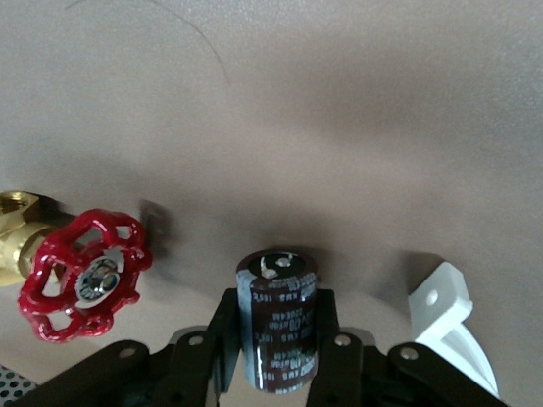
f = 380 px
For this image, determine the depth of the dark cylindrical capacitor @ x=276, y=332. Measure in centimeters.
Approx. 13.0 cm
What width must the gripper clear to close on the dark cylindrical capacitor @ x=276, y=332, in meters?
Approx. 0.027 m
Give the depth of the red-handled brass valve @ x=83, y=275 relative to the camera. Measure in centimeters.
Approx. 13.4 cm
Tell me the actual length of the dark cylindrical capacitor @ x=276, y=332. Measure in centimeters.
Approx. 5.1 cm
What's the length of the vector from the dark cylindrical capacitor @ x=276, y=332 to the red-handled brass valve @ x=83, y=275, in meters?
Approx. 0.071 m
